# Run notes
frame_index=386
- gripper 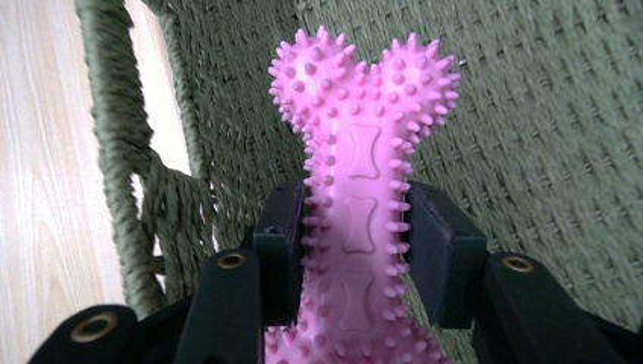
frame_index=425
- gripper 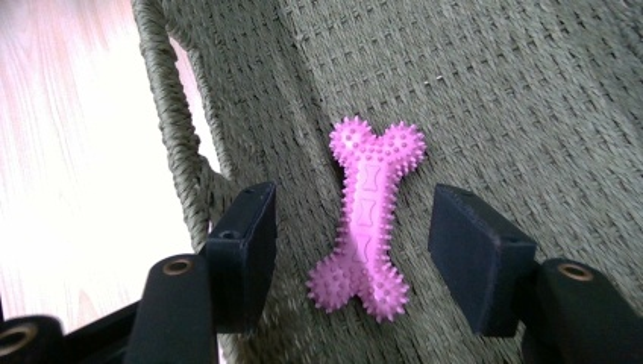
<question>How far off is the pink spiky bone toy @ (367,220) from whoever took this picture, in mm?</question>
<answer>187</answer>
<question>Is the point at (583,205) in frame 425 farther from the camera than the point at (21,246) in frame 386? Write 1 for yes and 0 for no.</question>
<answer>0</answer>
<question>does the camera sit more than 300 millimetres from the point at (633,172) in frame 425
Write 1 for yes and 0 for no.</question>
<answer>0</answer>
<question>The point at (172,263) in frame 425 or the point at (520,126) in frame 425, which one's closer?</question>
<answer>point at (172,263) in frame 425</answer>
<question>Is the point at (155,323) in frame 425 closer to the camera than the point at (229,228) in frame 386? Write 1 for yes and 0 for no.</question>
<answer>1</answer>
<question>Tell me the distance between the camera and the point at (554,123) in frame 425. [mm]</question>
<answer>208</answer>
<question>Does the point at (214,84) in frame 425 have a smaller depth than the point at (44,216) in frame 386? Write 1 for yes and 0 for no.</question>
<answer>1</answer>
